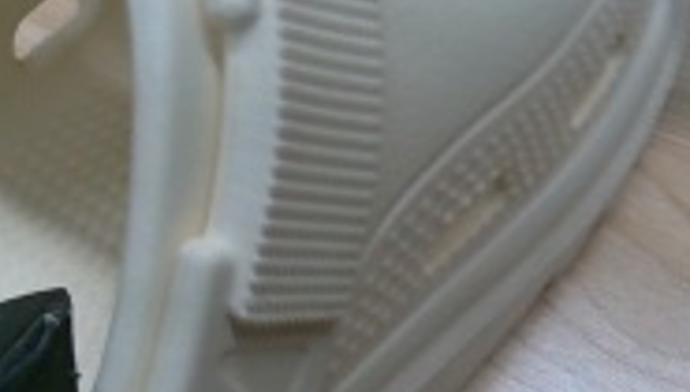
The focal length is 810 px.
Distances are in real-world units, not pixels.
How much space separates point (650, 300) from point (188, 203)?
0.327 feet

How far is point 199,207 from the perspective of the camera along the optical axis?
76 millimetres

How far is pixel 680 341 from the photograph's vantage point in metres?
0.140

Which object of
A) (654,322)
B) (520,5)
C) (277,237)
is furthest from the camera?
(654,322)

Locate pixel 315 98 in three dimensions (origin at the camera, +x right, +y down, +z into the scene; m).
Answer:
(-0.003, -0.009, 0.079)

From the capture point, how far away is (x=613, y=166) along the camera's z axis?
14.2 cm

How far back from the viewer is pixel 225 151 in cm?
7.6

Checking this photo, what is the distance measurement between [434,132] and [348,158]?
0.073ft

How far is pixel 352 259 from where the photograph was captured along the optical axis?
85 mm

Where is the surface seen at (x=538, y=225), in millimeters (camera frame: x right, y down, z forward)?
(31, 5, 129)

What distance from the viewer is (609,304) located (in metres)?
0.145

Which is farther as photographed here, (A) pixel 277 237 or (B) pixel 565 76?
(B) pixel 565 76

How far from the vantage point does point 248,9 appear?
7.5 centimetres

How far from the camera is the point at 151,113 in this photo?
7.6 centimetres

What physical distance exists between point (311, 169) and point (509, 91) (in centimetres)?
4.4

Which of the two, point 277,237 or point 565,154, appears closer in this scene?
point 277,237

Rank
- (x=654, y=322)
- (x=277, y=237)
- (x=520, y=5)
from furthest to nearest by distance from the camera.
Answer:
(x=654, y=322), (x=520, y=5), (x=277, y=237)

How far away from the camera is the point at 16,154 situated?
156 millimetres

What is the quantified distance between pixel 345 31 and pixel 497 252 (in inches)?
2.09

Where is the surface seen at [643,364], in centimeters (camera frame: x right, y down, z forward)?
(5.2, 2.9, 13.9)

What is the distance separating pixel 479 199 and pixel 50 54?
0.295 ft
